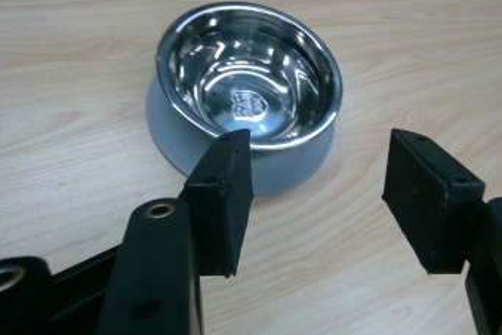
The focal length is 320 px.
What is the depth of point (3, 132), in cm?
21.8
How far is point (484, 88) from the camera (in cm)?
39.4
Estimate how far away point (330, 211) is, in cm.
26.3
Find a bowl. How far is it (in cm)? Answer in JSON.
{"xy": [249, 71], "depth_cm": 29.1}
